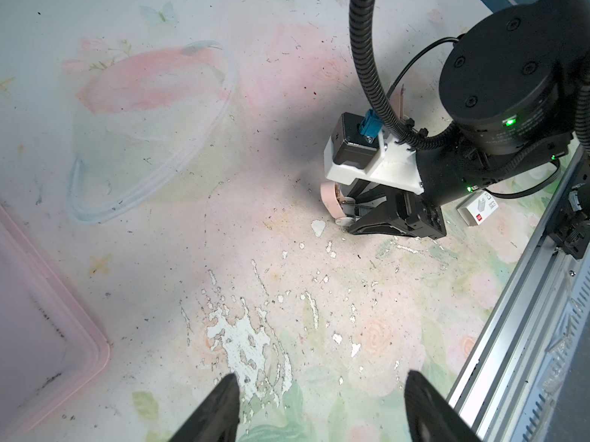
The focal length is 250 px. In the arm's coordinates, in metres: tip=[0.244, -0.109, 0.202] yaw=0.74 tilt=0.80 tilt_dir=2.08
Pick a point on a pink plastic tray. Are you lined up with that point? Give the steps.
Pink plastic tray: at (86, 342)
Spot straight below the gripper: (275, 344)
Offset right in the image ≈ -0.165 m
Offset up in the image ≈ 0.007 m
Image right, in the arm's axes = (cos(yaw), sin(yaw)) = (cos(0.74), sin(0.74)) = (0.738, 0.674)
Image up, in the arm's axes = (-sin(yaw), cos(yaw)) = (-0.674, 0.738)
Move = offset right · image right + offset up · image up = -0.165 · (0.738, 0.674) + 0.007 · (-0.674, 0.738) = (-0.126, -0.106) m
Goal = tip + move = (0.244, -0.109) + (-0.126, -0.106) = (0.118, -0.215) m
Length of the move = √((-0.126)² + (-0.106)²) = 0.165 m
Lined up (within 0.02 m)? 0.165 ≥ 0.02, so no
